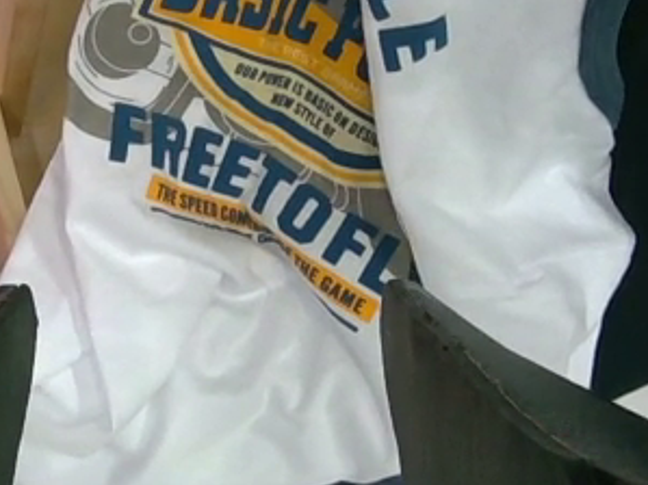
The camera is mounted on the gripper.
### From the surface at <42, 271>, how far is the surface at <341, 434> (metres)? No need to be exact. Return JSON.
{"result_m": 0.16}

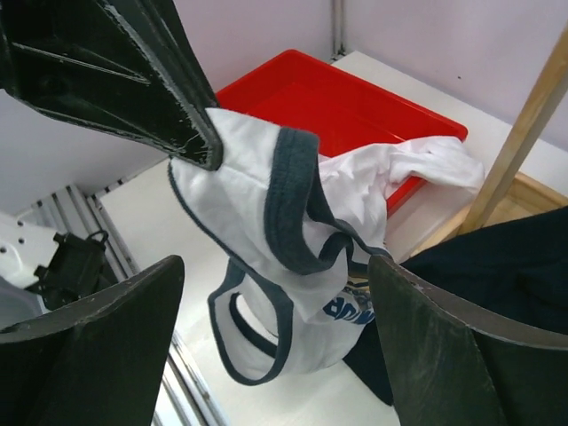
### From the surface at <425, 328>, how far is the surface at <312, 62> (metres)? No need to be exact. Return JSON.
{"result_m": 0.73}

